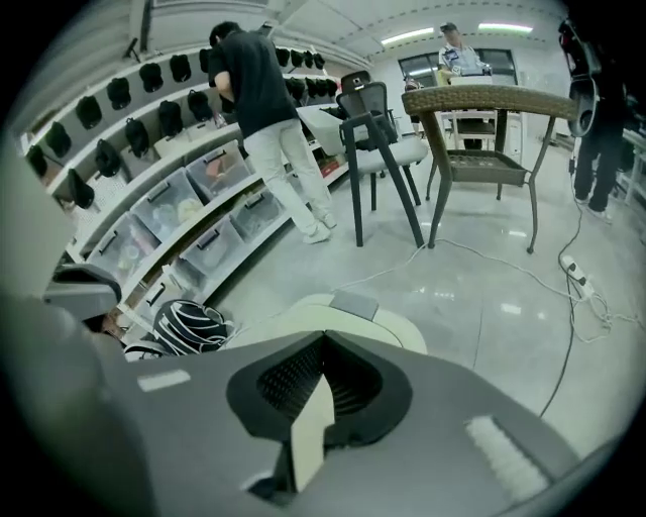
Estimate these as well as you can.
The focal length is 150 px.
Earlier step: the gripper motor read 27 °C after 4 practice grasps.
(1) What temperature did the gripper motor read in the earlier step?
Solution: 27 °C
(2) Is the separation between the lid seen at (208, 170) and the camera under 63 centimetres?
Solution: Nope.
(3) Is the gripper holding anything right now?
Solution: I can't see it clearly holding any object, though a pale, flat piece stands upright in the dark opening at the front.
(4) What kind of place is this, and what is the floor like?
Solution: It looks like an indoor workshop or storage room with a shiny, pale floor.
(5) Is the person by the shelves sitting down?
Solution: No, the person by the shelves is standing.
